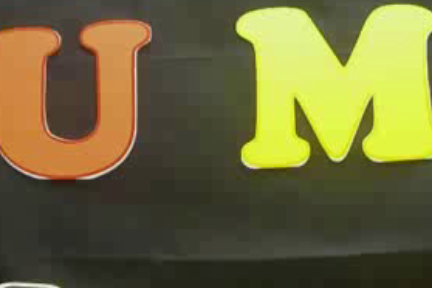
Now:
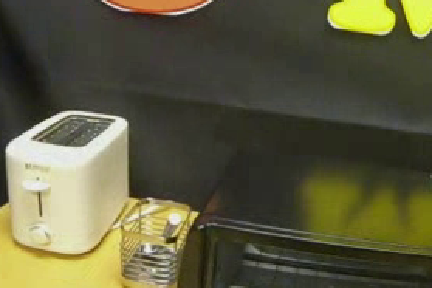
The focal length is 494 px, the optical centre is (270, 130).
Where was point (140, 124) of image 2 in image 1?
[77, 287]
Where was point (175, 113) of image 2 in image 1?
[110, 272]
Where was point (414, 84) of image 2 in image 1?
[342, 208]
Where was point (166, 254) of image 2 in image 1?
out of view
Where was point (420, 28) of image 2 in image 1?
[337, 152]
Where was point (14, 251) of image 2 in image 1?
out of view
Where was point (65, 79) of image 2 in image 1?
out of view
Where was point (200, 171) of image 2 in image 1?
out of view
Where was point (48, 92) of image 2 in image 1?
out of view
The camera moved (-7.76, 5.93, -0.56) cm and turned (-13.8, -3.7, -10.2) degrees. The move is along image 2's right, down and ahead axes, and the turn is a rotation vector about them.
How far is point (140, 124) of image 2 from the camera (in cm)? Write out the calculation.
In image 1: (77, 287)
Lens distortion: too large to triangulate
Depth by eye ≈ 79.9 cm
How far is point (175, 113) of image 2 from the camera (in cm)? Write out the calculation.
In image 1: (110, 272)
Lens distortion: too large to triangulate
Depth by eye ≈ 79.2 cm
